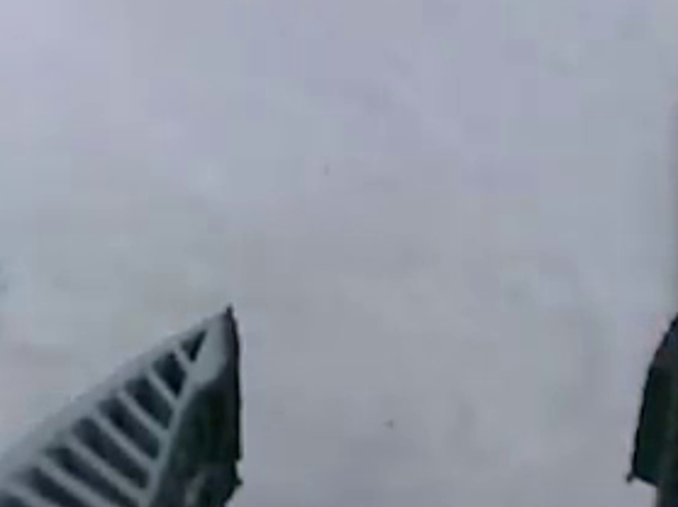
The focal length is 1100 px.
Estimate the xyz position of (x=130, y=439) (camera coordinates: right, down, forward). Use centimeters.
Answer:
(-2.0, 1.8, 10.7)

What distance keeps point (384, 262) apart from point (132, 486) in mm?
66

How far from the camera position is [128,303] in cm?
15.7

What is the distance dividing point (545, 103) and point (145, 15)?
0.06m

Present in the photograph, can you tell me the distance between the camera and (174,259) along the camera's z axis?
0.516 ft

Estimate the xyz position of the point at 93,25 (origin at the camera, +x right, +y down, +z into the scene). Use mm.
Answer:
(-36, -33, 157)

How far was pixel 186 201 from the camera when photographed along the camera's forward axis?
0.517 ft

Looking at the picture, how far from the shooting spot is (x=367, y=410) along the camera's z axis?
0.521 feet

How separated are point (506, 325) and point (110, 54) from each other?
2.72 inches

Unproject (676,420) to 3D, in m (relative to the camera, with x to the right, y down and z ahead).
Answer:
(0.033, 0.016, 0.110)

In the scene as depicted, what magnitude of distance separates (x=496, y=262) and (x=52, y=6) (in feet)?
0.24

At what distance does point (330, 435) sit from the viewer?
15.8 cm

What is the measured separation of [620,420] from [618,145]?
3.9cm

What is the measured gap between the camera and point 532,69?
6.35 inches

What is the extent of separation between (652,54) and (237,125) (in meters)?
0.06

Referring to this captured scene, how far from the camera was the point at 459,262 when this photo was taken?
16.0 cm

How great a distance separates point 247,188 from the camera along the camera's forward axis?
15.8cm

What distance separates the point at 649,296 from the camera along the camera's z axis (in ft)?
0.53
